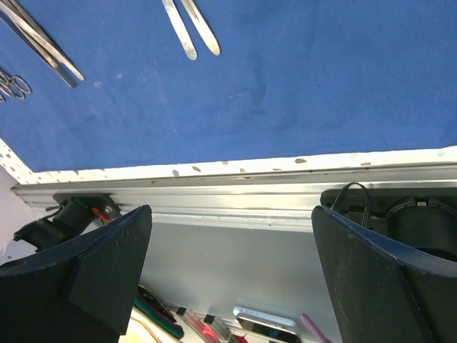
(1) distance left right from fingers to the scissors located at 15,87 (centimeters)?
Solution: 32.4 centimeters to the left
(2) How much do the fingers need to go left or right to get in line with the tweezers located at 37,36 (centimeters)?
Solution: 22.1 centimeters to the left
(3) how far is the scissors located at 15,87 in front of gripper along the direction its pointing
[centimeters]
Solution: 28.2 centimeters
